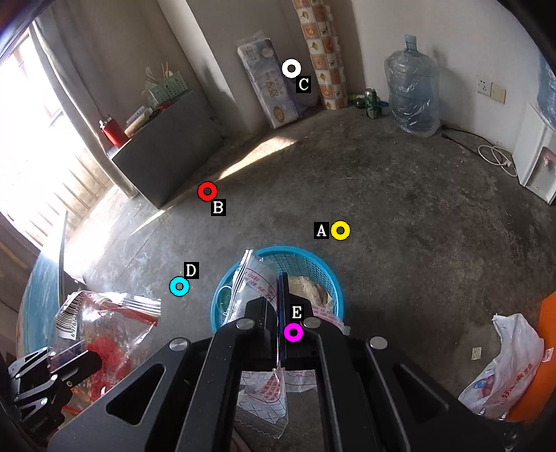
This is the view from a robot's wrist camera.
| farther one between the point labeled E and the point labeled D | the point labeled D |
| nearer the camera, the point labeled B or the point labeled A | the point labeled A |
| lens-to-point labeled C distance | 980 millimetres |
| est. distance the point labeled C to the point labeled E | 1334 millimetres |
